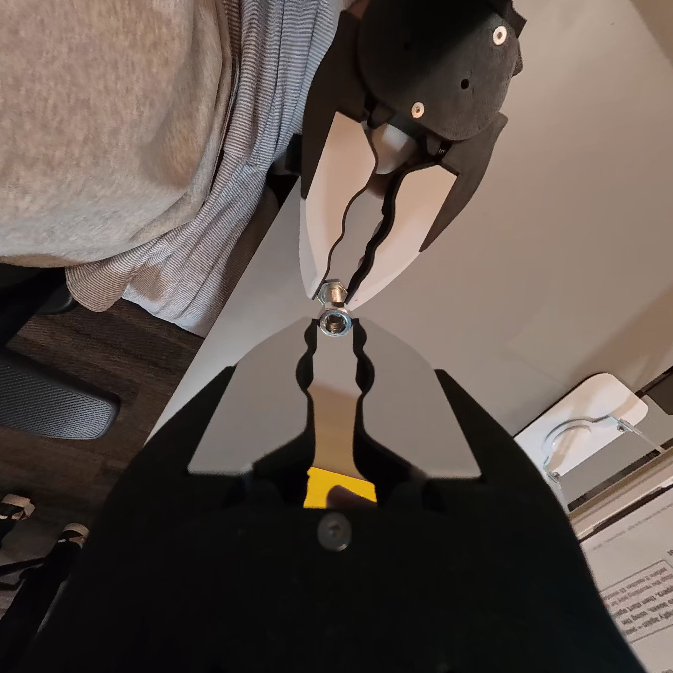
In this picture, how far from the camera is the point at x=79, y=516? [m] It's 1.526 m away.
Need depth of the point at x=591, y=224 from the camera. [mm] It's roughly 307 mm from the lens.
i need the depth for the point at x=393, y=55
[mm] Around 121 mm.
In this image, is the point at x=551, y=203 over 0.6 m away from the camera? nope
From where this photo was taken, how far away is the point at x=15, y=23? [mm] 130 mm from the camera.
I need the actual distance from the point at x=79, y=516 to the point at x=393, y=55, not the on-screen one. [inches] Around 89.5 in.
